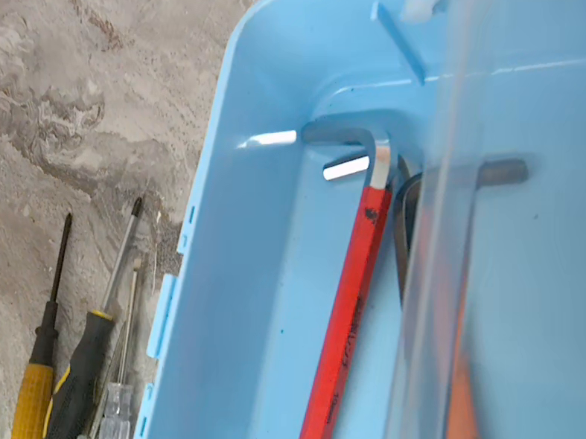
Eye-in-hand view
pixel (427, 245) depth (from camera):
13.4 cm
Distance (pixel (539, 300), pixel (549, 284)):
0.6 cm
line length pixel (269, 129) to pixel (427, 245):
12.4 cm
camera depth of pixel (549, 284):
21.2 cm
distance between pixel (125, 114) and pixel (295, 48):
17.1 cm
